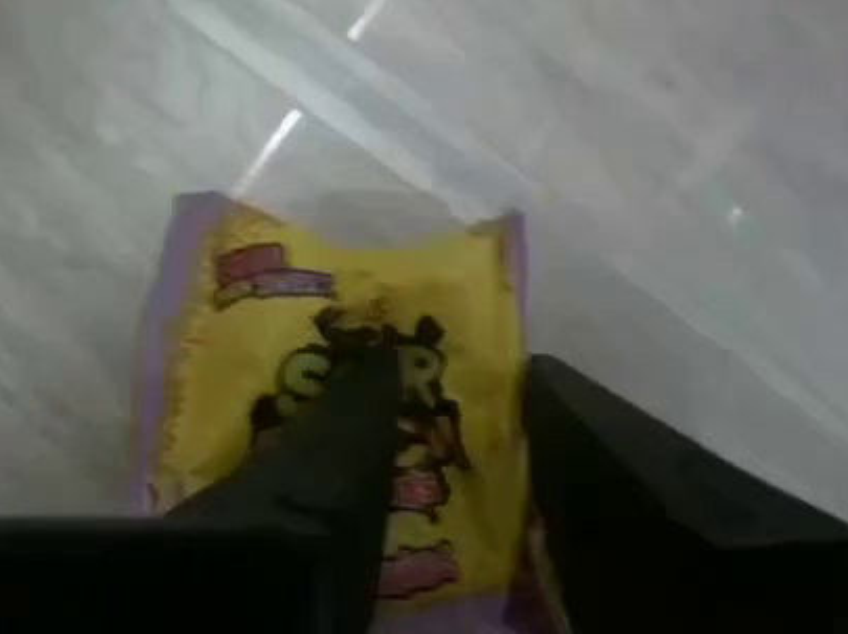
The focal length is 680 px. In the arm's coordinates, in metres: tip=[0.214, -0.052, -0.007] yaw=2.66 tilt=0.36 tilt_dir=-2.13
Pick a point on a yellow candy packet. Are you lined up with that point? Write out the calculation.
Yellow candy packet: at (269, 296)
Going straight down, the gripper lands at: (465, 375)
Gap right in the image ≈ -0.029 m
Gap up in the image ≈ 0.013 m
Image right, in the arm's axes = (cos(yaw), sin(yaw)) = (cos(2.66), sin(2.66)) = (-0.886, 0.463)
Image up, in the arm's axes = (-sin(yaw), cos(yaw)) = (-0.463, -0.886)
Move = gap right × image right + gap up × image up = -0.029 × (-0.886, 0.463) + 0.013 × (-0.463, -0.886) = (0.020, -0.025) m
Goal = tip + move = (0.214, -0.052) + (0.020, -0.025) = (0.234, -0.077) m
Distance to move = √(0.020² + (-0.025)²) = 0.032 m
Lined up (within 0.02 m)? 0.032 ≥ 0.02, so no
